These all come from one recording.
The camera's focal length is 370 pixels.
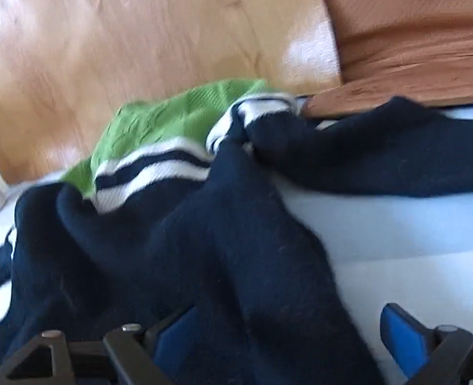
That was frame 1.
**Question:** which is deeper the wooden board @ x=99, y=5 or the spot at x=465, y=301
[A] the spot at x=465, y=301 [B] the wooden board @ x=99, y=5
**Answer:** [B]

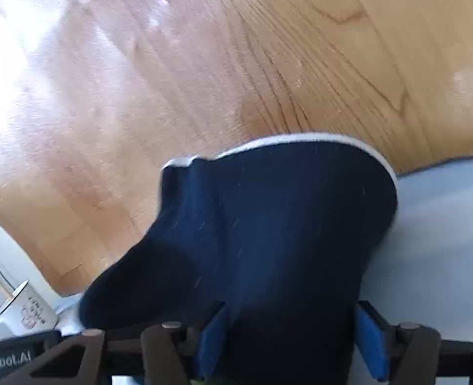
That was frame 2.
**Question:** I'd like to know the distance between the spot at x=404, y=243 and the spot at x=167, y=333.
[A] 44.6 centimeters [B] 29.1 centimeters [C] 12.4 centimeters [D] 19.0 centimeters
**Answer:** [D]

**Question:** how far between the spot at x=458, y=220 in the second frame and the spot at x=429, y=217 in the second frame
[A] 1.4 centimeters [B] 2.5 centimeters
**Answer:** [B]

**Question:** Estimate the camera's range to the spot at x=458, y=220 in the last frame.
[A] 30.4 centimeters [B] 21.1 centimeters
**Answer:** [B]

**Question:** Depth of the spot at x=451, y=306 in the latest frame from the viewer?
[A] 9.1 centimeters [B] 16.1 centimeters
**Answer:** [B]

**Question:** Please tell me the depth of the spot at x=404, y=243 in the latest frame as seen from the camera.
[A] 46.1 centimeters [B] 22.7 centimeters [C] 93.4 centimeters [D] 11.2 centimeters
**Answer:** [B]

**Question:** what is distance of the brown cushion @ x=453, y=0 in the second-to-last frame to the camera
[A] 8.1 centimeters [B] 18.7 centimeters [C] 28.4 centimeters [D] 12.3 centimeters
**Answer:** [C]

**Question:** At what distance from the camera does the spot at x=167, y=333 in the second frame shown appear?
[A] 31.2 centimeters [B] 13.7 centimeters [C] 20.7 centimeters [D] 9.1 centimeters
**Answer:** [D]

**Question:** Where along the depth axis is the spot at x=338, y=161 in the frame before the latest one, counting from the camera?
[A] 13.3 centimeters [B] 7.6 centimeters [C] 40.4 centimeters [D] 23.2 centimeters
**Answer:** [D]

